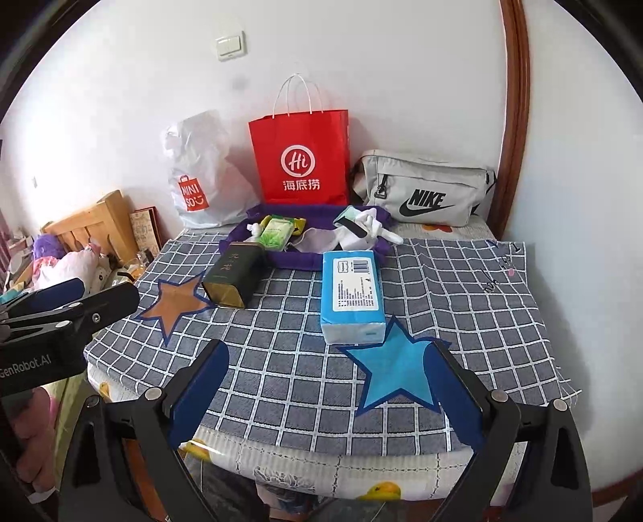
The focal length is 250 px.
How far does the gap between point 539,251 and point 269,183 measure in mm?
750

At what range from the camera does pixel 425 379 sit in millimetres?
300

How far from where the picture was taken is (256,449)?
247mm

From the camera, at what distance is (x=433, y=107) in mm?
521

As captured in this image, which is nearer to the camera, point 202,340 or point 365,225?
point 202,340

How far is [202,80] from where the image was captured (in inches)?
19.90

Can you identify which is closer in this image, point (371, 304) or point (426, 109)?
point (371, 304)

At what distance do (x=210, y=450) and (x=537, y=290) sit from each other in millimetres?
778

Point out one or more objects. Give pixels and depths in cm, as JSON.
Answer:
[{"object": "purple tray", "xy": [289, 261], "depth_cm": 48.3}]

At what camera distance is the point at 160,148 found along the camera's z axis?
656 mm

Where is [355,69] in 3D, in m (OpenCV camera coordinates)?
(0.075, -0.536, 0.484)

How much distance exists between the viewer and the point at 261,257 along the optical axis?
0.466 metres

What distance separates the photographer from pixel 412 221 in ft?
1.979

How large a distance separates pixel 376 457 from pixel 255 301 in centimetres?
32.7

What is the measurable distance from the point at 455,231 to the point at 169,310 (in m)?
0.692

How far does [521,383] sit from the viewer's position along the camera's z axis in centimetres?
25.9

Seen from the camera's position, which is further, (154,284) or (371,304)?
(154,284)

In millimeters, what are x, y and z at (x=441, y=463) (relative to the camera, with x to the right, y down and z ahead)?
(141, 235, 214)
